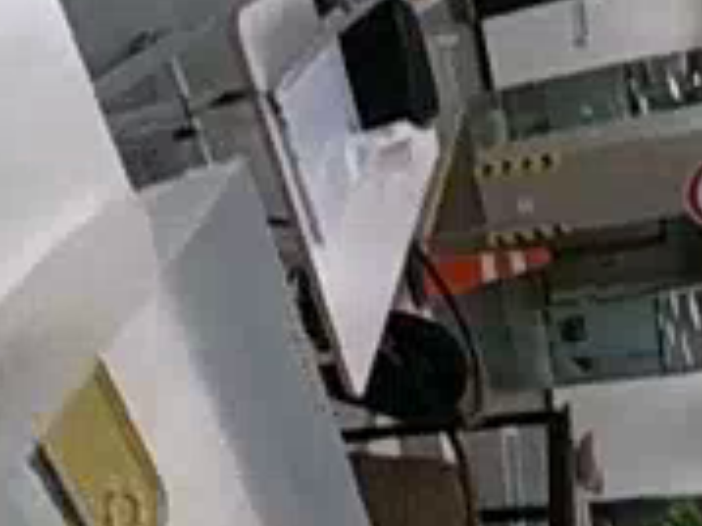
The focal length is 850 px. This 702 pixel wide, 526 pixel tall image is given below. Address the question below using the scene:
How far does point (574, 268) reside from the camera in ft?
29.634

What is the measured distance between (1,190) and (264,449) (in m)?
0.264

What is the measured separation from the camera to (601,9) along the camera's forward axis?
831.1 cm

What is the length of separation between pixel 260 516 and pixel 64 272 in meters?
0.282

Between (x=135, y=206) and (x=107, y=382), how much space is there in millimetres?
127

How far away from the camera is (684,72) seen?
8.363 meters

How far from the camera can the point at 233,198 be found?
19.20 inches

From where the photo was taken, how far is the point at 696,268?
8.809m

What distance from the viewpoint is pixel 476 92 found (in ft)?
28.857

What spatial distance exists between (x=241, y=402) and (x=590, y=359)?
909.4 centimetres

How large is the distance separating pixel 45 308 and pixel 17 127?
0.384 ft

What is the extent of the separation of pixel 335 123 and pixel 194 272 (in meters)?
0.909

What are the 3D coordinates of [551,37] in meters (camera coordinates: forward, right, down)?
(8.488, 1.918, -2.176)

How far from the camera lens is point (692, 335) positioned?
8.968 meters

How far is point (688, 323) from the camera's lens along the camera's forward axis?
29.355 ft

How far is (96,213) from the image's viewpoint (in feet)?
1.598

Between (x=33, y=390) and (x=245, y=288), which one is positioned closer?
(x=33, y=390)

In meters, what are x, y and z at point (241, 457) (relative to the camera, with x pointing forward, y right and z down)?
(0.592, -0.078, 0.138)

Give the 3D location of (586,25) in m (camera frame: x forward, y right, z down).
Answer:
(8.385, 2.226, -2.256)
